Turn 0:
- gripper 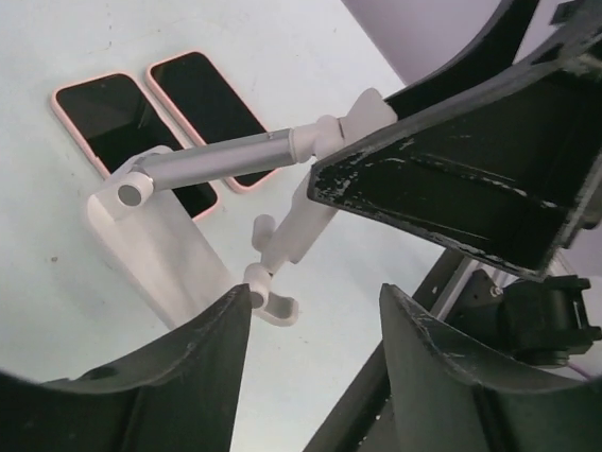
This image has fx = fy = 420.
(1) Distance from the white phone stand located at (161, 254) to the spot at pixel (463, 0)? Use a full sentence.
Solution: Measured point to point, the spot at pixel (463, 0) and the white phone stand located at (161, 254) are 59.7 cm apart.
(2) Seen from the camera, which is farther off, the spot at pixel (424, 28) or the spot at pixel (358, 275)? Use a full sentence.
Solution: Between the spot at pixel (358, 275) and the spot at pixel (424, 28), the one that lies farther from the camera is the spot at pixel (424, 28).
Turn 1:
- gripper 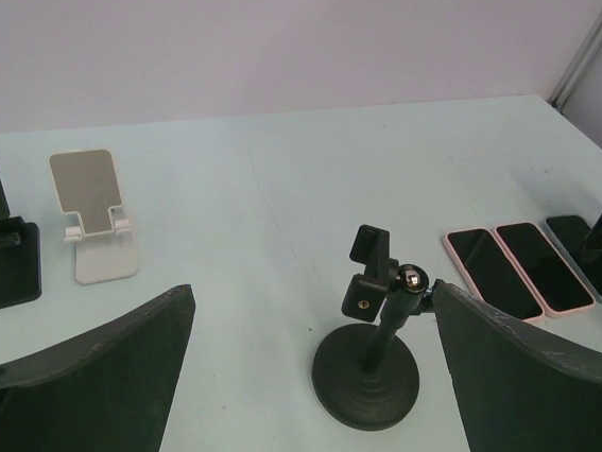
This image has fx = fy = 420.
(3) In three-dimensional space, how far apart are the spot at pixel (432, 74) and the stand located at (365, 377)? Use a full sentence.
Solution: distance from the spot at pixel (432, 74) to the stand located at (365, 377) is roughly 60.2 cm
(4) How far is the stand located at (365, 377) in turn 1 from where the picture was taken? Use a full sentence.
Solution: Along the camera's viewing axis, the stand located at (365, 377) in turn 1 is 41.3 cm out.
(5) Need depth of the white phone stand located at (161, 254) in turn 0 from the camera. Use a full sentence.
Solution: Along the camera's viewing axis, the white phone stand located at (161, 254) in turn 0 is 18.7 cm out.
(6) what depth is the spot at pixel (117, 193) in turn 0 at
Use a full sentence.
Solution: The range from the camera to the spot at pixel (117, 193) in turn 0 is 16.4 cm.
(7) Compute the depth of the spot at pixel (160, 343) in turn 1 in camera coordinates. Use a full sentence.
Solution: The distance from the camera to the spot at pixel (160, 343) in turn 1 is 12.0 cm.
